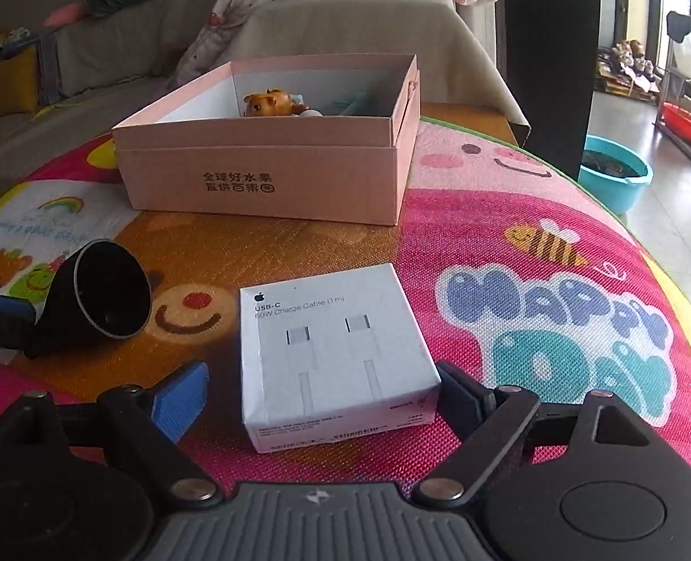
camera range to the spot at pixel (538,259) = 22 cm
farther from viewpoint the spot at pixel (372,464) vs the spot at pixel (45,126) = the spot at pixel (45,126)
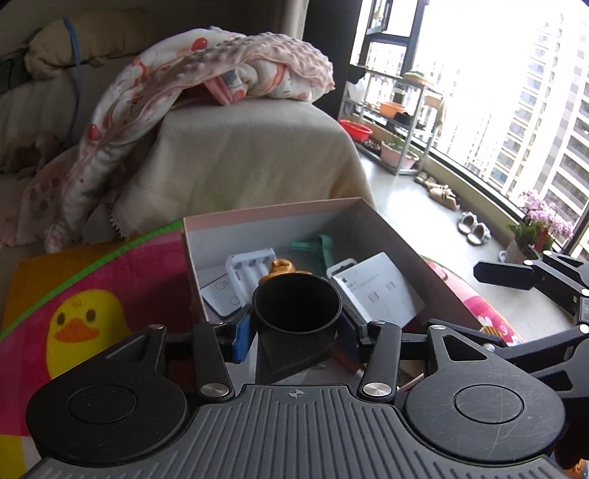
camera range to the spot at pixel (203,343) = 8 cm
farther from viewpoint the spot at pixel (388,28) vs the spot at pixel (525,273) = the spot at pixel (388,28)
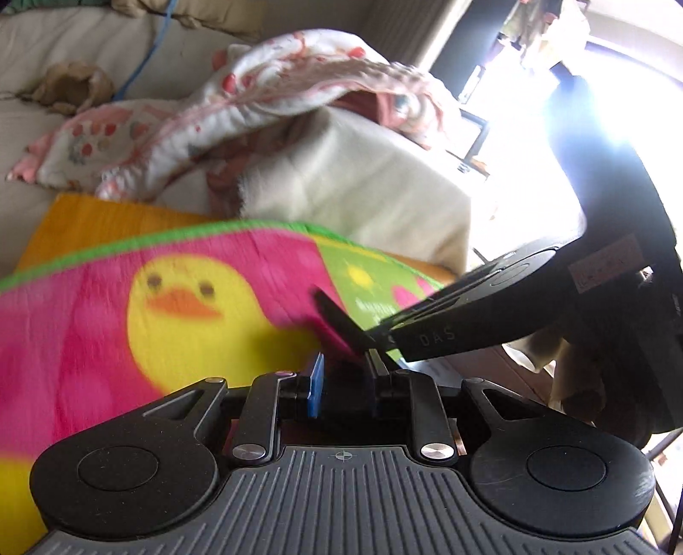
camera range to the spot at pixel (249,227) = 27 cm
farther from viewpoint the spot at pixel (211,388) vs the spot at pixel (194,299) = the spot at pixel (194,299)
